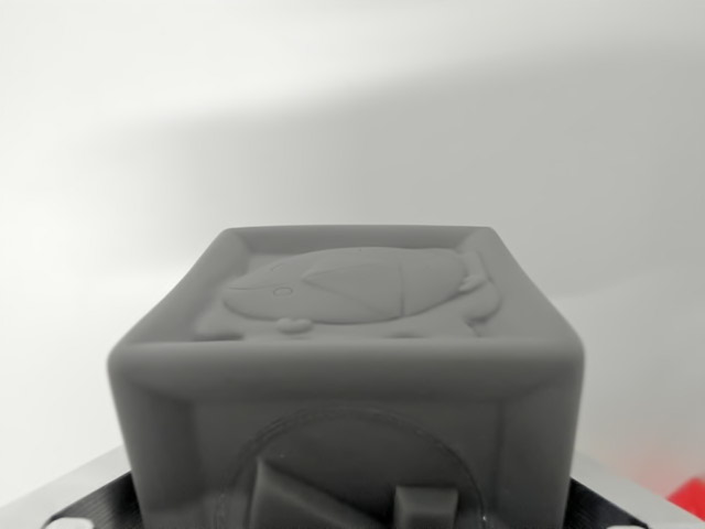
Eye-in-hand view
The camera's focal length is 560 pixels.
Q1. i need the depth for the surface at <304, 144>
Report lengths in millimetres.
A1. 172 mm

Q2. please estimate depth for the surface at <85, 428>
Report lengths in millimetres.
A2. 201 mm

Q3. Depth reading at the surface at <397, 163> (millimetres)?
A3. 174 mm

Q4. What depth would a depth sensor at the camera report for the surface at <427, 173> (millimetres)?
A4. 174 mm

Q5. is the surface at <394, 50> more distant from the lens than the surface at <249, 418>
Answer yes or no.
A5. Yes

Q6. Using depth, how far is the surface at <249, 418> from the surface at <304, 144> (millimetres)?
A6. 113 mm

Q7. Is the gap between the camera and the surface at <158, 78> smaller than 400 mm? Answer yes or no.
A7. Yes

